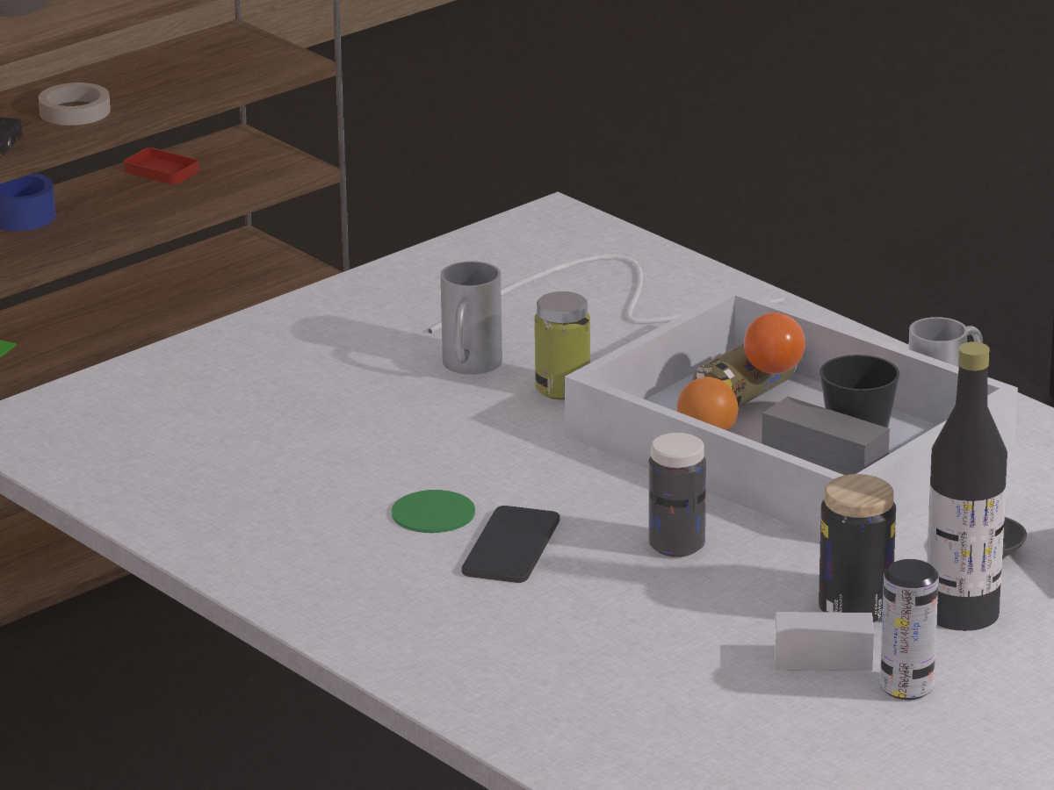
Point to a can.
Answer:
(909,628)

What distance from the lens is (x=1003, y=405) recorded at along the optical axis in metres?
4.13

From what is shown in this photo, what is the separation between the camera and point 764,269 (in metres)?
6.44

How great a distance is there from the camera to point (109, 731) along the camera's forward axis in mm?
5134

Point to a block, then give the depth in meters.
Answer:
(824, 436), 4.091 meters

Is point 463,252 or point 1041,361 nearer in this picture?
point 463,252

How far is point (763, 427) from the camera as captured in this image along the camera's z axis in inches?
162.99

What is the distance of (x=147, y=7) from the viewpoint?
5195mm

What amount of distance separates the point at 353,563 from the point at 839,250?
2.68 m

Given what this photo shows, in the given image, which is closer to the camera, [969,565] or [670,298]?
[969,565]

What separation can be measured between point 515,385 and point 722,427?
28.5 cm

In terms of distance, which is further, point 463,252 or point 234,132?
point 234,132

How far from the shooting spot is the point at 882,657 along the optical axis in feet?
12.13

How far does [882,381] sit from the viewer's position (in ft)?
13.72

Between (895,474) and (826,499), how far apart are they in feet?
0.73

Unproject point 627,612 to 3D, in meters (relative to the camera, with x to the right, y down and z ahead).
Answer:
(0.103, 0.223, 3.861)

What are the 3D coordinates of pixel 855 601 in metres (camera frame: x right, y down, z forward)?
(0.334, 0.210, 3.814)

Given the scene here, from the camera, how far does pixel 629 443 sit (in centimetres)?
414.6

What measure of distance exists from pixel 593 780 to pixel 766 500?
557 millimetres
